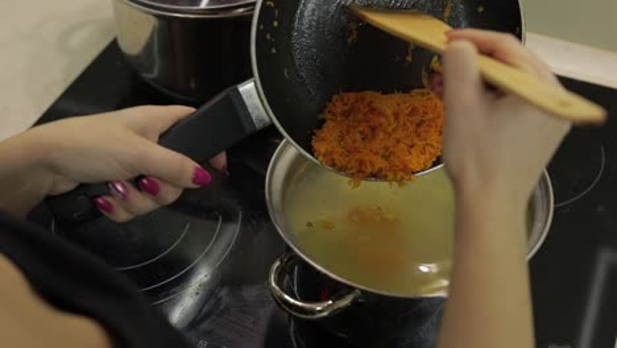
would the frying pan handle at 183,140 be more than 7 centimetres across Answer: No.
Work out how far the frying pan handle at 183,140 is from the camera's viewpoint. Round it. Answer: 81 centimetres.
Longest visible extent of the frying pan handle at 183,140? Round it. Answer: 19 centimetres.
